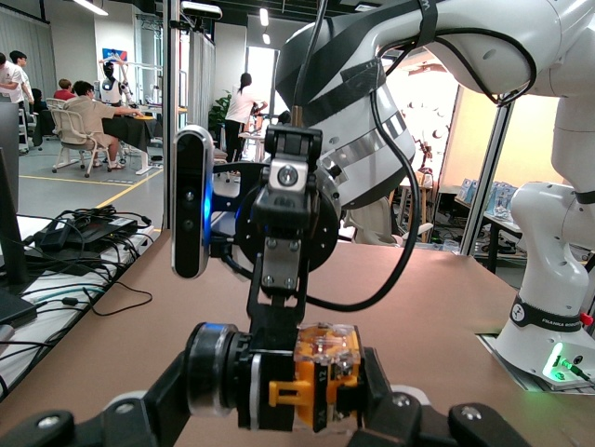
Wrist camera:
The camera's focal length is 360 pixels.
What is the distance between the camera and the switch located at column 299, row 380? 12.7 cm, roughly.
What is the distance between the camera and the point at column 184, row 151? 23.8 cm, roughly.
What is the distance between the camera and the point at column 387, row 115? 32.9 cm, roughly.
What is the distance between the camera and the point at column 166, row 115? 132.8 cm, roughly.
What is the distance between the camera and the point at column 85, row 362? 67.7 cm, roughly.
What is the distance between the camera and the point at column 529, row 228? 77.0 cm, roughly.
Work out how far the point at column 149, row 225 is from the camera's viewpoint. About 144.5 cm from the camera.
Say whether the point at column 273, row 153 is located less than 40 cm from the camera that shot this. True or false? True.
